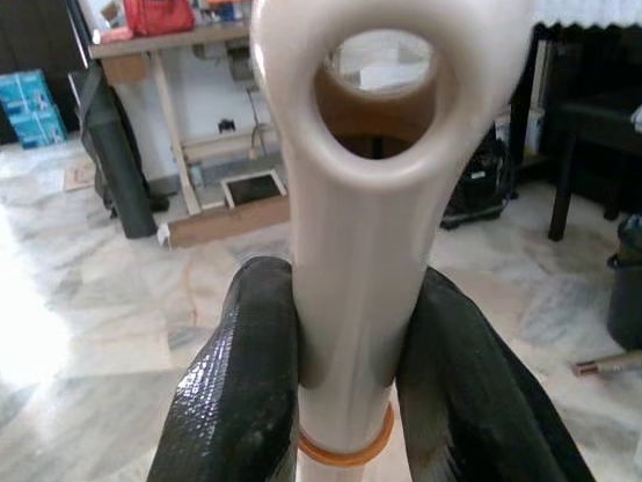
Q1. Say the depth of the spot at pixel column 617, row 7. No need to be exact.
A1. 49 inches.

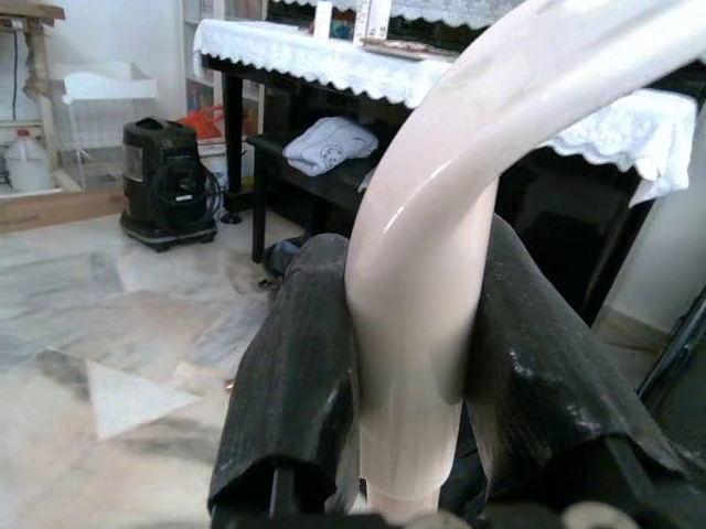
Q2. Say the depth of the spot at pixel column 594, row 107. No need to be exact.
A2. 3 inches.

